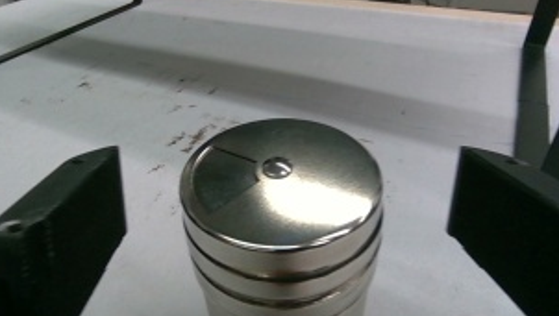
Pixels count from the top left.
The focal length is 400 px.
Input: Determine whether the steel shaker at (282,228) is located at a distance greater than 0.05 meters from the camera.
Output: yep
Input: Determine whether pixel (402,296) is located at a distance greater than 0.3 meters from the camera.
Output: nope
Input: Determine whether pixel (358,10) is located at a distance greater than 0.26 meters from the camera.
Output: yep
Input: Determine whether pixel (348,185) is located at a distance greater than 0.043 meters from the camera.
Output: yep
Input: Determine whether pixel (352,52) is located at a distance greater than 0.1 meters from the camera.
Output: yep
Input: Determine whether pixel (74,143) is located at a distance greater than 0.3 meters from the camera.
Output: nope
